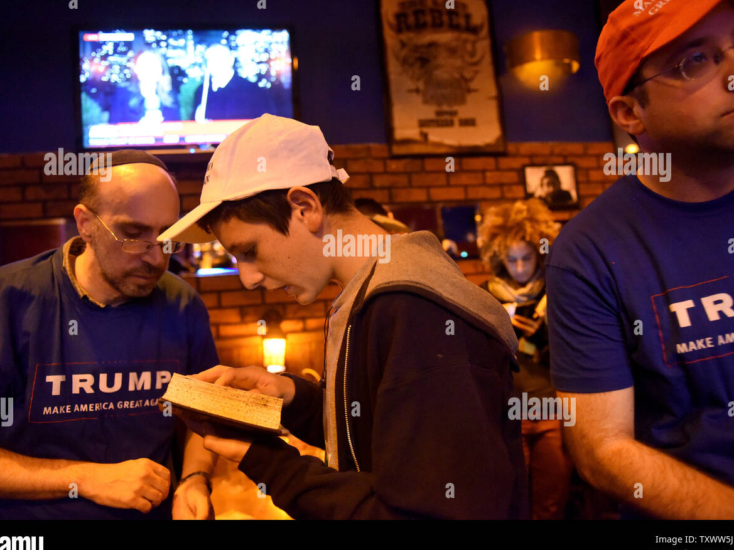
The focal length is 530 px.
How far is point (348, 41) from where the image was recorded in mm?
3676

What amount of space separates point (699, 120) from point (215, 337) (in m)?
2.85

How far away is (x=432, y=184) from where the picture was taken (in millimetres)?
3680

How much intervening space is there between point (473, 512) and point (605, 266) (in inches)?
25.0

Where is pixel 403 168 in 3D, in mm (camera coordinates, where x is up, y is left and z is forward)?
(733, -249, 3649)

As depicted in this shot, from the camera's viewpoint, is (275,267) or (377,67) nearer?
(275,267)

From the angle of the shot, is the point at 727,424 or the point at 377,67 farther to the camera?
the point at 377,67

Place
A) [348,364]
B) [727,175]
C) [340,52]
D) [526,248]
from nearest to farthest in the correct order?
[348,364], [727,175], [526,248], [340,52]

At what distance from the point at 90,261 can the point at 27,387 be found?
1.29 feet

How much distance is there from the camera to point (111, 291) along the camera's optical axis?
1.58 m

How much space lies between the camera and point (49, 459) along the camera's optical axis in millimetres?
1388

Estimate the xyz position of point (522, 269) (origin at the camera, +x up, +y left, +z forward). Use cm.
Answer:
(3, -85, 292)

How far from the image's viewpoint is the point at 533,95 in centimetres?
393

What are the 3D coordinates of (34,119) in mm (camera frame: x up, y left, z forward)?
(977, 2085, 3289)

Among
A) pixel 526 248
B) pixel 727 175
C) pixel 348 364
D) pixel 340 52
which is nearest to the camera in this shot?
pixel 348 364

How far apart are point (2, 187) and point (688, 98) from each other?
357 centimetres

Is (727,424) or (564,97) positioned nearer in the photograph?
(727,424)

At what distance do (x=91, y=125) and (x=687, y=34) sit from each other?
10.2 ft

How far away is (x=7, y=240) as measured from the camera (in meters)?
3.21

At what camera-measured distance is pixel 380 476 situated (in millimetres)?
835

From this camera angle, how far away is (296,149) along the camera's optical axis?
113cm

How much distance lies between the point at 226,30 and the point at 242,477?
265 cm

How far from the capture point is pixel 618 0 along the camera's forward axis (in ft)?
13.4
